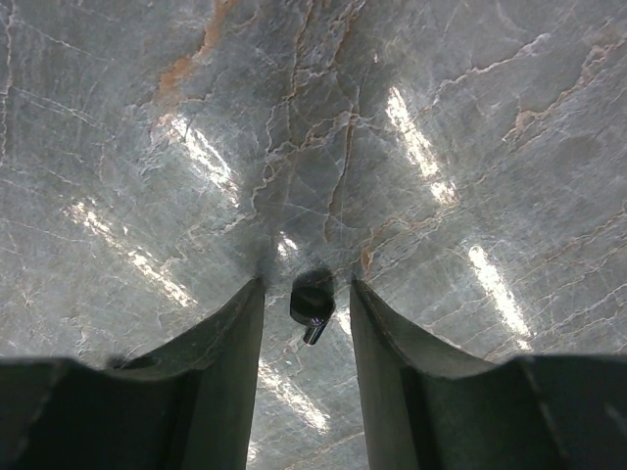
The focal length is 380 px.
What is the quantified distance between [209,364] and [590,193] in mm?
136

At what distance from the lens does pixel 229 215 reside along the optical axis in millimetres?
136

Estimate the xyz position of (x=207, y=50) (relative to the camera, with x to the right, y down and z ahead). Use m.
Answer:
(-0.030, -0.053, 0.108)

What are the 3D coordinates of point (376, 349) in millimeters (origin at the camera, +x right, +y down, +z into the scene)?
(16, 27, 91)

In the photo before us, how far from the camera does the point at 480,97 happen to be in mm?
115

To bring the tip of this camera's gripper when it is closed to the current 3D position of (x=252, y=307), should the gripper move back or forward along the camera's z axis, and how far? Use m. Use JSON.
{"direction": "back", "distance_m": 0.032}

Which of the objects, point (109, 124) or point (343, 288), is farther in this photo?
point (343, 288)

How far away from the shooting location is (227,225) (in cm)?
13.8

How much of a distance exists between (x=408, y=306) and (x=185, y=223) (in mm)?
94

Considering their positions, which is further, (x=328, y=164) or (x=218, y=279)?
(x=218, y=279)

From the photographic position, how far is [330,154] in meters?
0.124

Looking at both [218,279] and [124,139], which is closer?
[124,139]

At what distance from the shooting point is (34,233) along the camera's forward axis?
140mm

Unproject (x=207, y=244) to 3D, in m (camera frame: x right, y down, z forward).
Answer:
(-0.039, 0.003, 0.143)

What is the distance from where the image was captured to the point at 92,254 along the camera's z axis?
5.72 inches

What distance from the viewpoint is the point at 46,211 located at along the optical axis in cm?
13.6

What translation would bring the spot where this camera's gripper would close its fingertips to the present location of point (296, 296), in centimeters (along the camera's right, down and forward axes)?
(-0.4, 0.3, 0.0)

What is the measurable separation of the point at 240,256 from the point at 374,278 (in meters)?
0.053

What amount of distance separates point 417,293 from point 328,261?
0.040 metres

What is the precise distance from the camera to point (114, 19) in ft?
0.341

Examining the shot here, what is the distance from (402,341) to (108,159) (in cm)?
10.7

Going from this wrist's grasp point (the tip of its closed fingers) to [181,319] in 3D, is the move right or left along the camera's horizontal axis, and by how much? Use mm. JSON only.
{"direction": "left", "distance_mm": 53}

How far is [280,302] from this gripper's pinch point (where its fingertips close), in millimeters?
15

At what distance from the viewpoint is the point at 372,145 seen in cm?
12.3

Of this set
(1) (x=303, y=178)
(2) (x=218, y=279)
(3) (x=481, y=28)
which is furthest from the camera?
(2) (x=218, y=279)

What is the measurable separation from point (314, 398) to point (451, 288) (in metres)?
0.089

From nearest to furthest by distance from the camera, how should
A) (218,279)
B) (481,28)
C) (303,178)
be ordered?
(481,28)
(303,178)
(218,279)
